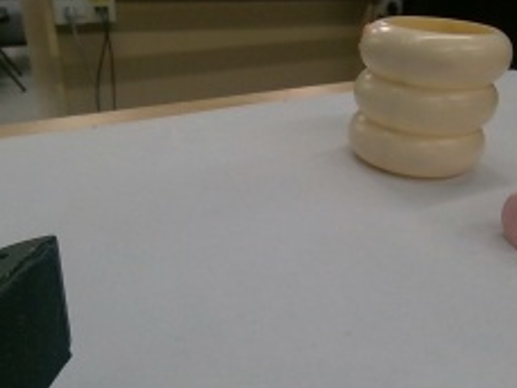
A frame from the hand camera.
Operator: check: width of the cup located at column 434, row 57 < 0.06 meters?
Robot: no
